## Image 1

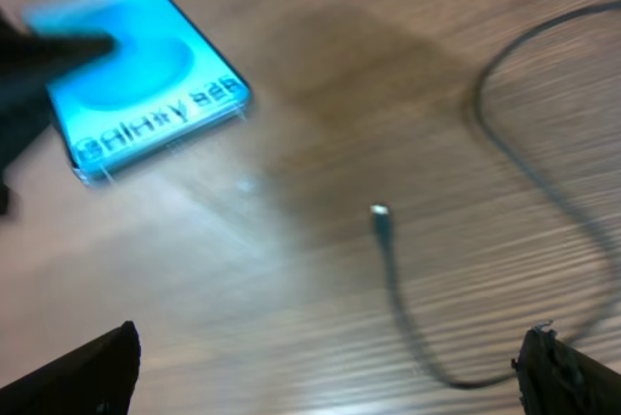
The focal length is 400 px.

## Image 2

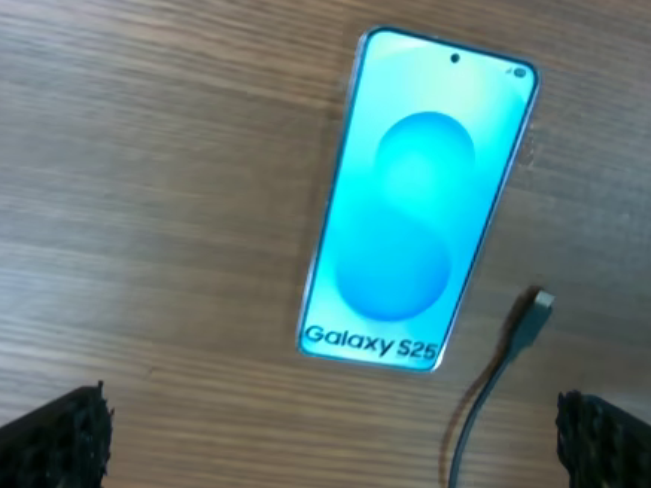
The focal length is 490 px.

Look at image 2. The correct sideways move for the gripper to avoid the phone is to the left.
